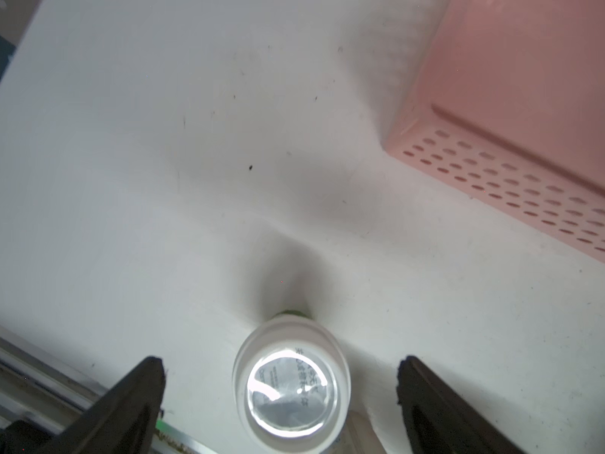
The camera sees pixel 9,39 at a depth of 22.7 centimeters.
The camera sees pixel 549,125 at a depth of 23.8 centimeters.
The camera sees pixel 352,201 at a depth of 22.8 centimeters.
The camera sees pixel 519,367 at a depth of 23.4 centimeters.
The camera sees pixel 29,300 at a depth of 20.8 centimeters.
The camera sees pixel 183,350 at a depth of 21.6 centimeters.
